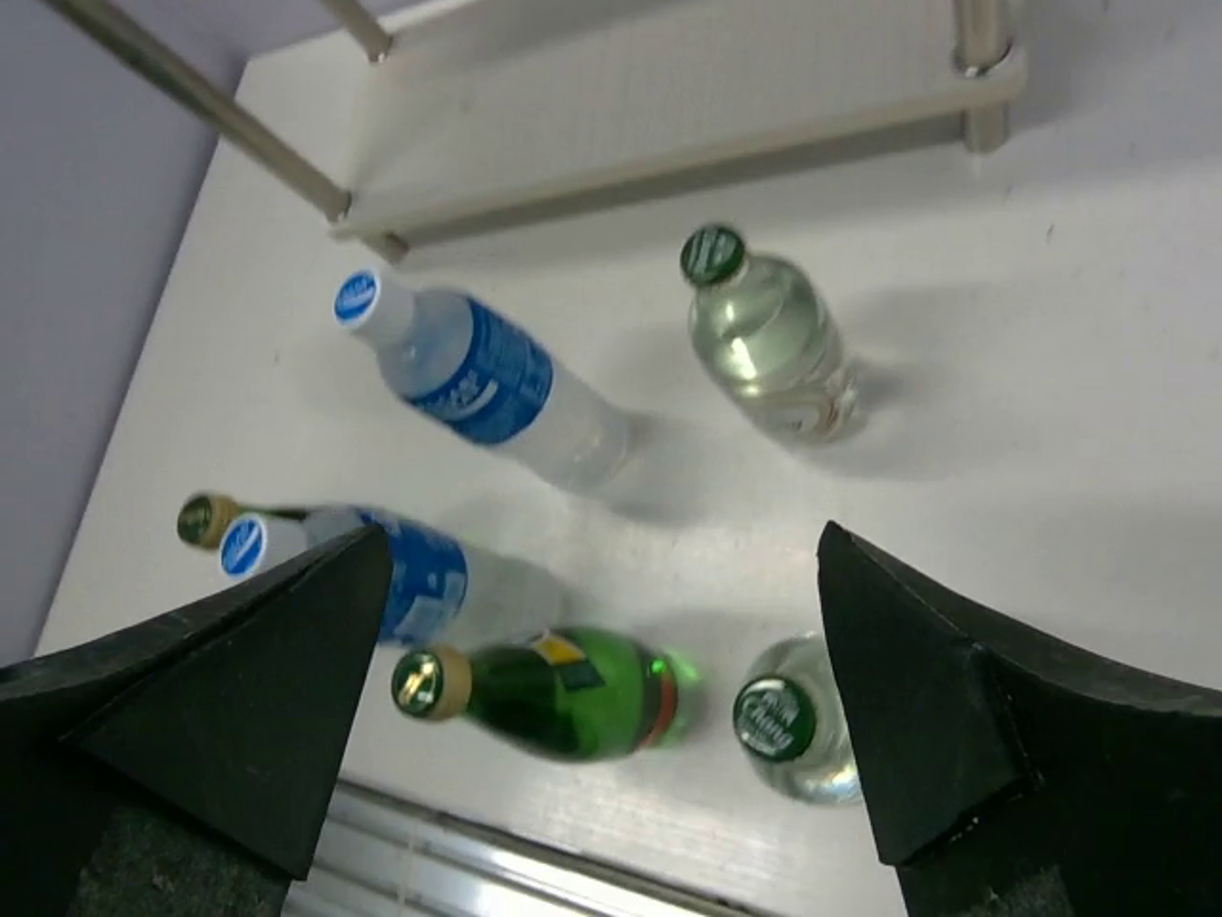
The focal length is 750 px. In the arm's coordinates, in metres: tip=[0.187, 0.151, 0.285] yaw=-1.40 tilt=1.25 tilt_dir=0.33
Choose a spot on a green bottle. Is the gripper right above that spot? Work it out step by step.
Green bottle: pixel (575, 692)
Spot straight below the gripper: (866, 653)
Gap right in the image ≈ -0.105 m
Gap up in the image ≈ -0.021 m
Image right, in the arm's axes = (cos(yaw), sin(yaw)) = (cos(-1.40), sin(-1.40)) = (0.170, -0.985)
Image up, in the arm's axes = (-sin(yaw), cos(yaw)) = (0.985, 0.170)
Move = gap right · image right + gap up · image up = -0.105 · (0.170, -0.985) + (-0.021) · (0.985, 0.170) = (-0.039, 0.100) m
New position = tip + move = (0.187, 0.151) + (-0.039, 0.100) = (0.148, 0.251) m
Length of the move = √((-0.039)² + 0.100²) = 0.107 m
Lined up (within 0.02 m)? 0.107 ≥ 0.02, so no
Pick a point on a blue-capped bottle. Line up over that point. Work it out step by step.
Blue-capped bottle: pixel (468, 593)
Spot straight below the gripper: (866, 653)
Gap right in the image ≈ -0.181 m
Gap up in the image ≈ 0.030 m
Image right, in the arm's axes = (cos(yaw), sin(yaw)) = (cos(-1.40), sin(-1.40)) = (0.170, -0.985)
Image up, in the arm's axes = (-sin(yaw), cos(yaw)) = (0.985, 0.170)
Move = gap right · image right + gap up · image up = -0.181 · (0.170, -0.985) + 0.030 · (0.985, 0.170) = (-0.001, 0.183) m
New position = tip + move = (0.187, 0.151) + (-0.001, 0.183) = (0.186, 0.334) m
Length of the move = √((-0.001)² + 0.183²) = 0.183 m
Lined up already (within 0.02 m)? 0.183 ≥ 0.02, so no
